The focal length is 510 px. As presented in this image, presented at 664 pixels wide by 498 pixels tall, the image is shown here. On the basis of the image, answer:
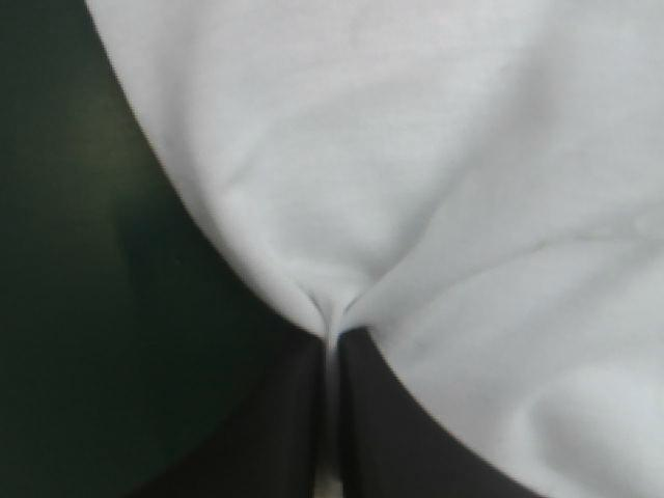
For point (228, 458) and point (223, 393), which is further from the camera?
point (223, 393)

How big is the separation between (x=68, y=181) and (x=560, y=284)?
0.107m

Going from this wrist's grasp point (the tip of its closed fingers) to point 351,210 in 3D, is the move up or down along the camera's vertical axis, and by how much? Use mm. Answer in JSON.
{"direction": "up", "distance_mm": 34}

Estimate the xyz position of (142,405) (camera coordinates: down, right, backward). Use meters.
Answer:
(0.046, -0.046, -0.129)

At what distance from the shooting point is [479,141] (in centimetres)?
10.4

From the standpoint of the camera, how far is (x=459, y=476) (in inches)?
2.45

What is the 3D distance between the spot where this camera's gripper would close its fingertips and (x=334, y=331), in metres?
0.011

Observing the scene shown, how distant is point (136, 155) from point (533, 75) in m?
0.080

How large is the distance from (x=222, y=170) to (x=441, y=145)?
0.044m

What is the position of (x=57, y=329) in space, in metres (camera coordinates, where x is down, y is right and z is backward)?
(0.025, -0.063, -0.121)

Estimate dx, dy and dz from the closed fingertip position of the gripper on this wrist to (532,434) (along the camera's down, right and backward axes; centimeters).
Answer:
(1.9, 4.8, -0.4)

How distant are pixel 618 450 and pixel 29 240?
14.3 cm

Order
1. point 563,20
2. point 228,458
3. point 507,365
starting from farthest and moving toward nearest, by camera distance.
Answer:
point 507,365, point 563,20, point 228,458

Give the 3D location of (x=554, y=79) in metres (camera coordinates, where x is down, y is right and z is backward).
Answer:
(-0.028, 0.044, -0.100)

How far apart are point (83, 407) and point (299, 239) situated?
7.3 centimetres

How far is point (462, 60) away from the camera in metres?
0.100

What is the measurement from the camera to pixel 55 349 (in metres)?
0.124

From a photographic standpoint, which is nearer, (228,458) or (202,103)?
(228,458)

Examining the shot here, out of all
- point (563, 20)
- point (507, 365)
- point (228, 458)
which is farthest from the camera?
point (507, 365)

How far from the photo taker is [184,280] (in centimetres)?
11.5

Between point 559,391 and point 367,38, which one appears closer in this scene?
point 367,38

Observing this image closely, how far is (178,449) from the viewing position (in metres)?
0.134

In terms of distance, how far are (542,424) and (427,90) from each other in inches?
3.29

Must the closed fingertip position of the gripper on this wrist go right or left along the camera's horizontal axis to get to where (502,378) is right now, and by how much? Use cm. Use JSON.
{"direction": "right", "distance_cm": 3.9}

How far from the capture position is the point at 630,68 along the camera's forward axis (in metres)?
0.098

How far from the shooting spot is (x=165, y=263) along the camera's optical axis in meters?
0.114

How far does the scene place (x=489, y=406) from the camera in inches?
4.78
